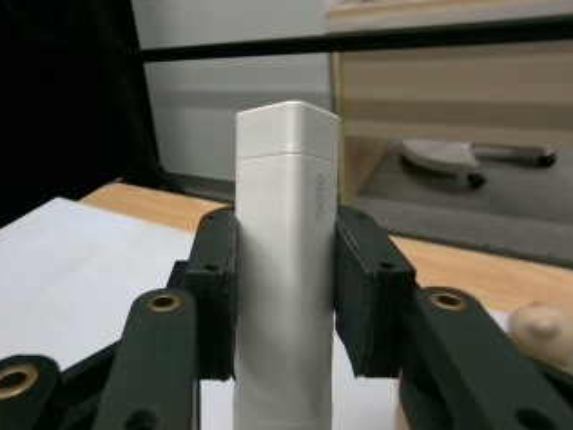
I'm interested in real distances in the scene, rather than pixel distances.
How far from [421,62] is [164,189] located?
1044 millimetres

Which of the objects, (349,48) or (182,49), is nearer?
(349,48)

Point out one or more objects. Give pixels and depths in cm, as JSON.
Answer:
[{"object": "tube", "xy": [287, 269], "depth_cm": 8.6}]

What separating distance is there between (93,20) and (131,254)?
44.29 inches

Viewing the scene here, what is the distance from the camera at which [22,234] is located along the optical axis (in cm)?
49.2

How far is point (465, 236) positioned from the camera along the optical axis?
4.612 feet

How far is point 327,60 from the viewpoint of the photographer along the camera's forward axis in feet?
4.29

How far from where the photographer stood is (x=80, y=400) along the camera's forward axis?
0.06 meters

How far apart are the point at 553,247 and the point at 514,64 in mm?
591

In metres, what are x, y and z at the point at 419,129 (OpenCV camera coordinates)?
(0.432, -0.280, 1.334)

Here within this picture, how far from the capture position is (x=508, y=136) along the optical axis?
4.031ft

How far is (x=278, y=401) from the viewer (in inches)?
3.25

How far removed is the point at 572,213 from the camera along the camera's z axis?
1450 mm

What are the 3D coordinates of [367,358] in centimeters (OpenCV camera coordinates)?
(1.5, 2.8, 7.8)

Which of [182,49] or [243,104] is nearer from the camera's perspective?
[182,49]

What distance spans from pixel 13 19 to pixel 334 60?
0.95 metres

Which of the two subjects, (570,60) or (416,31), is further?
(570,60)

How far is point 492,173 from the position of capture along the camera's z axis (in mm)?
1736
